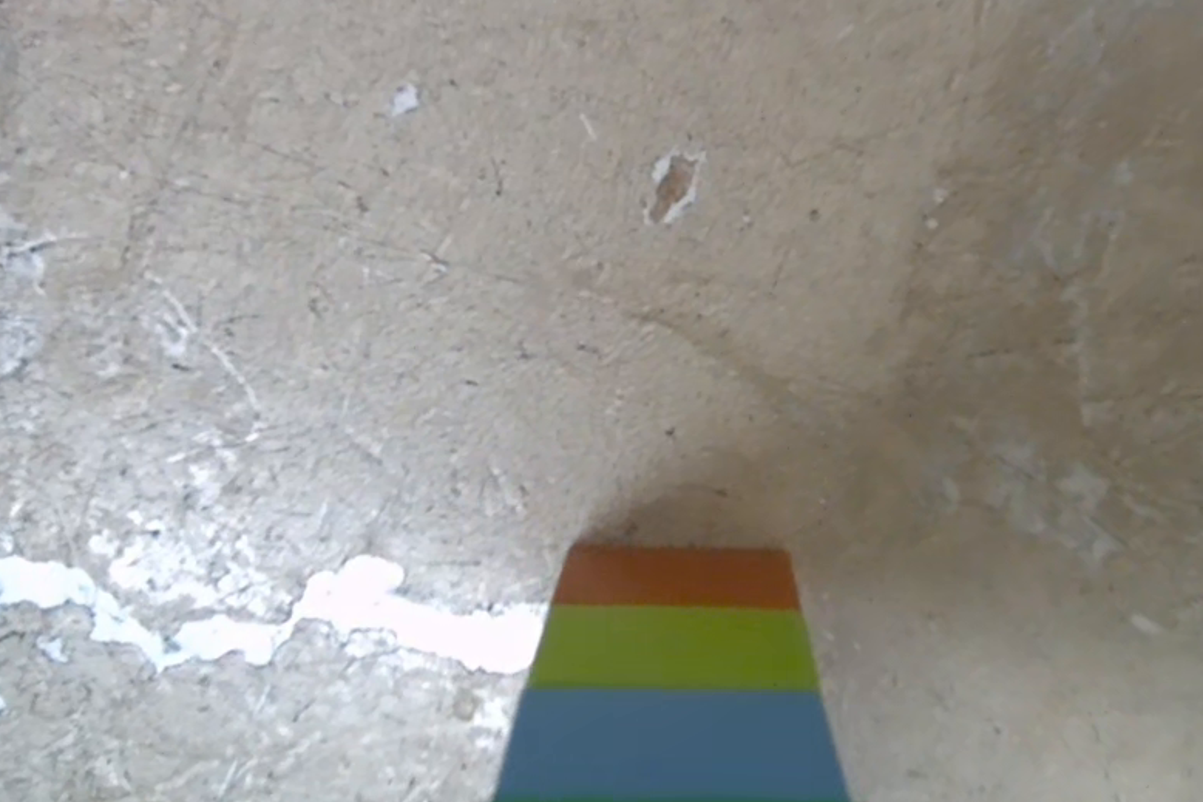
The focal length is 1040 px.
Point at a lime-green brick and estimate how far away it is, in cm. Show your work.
Position in the image: (606, 648)
Edge pixels: (541, 645), (810, 648)
Apparent size = sqrt((810 - 541)**2 + (648 - 645)**2) = 269 px
Real size ~ 3.1 cm
Distance from the camera = focal length * real size / apparent size = 1040 * 3.1 / 269 = 12.0 cm
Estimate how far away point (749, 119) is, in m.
0.140
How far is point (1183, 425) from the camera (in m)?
0.143
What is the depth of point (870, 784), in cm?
15.1
